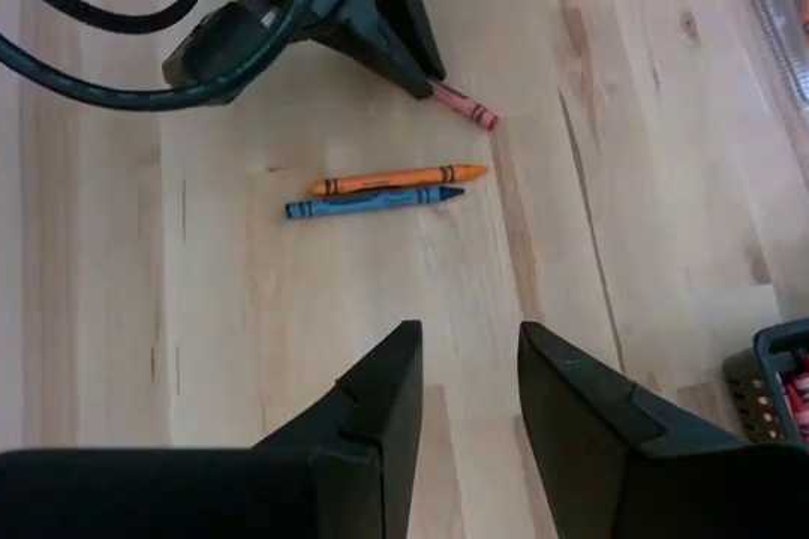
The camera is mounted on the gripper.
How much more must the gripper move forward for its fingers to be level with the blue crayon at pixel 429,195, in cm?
Approximately 15.4 centimeters

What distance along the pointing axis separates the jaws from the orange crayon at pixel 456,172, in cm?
Approximately 16.0 centimeters

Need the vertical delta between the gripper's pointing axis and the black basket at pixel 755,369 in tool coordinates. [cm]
5.5 centimeters down

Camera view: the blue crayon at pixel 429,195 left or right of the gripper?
Left

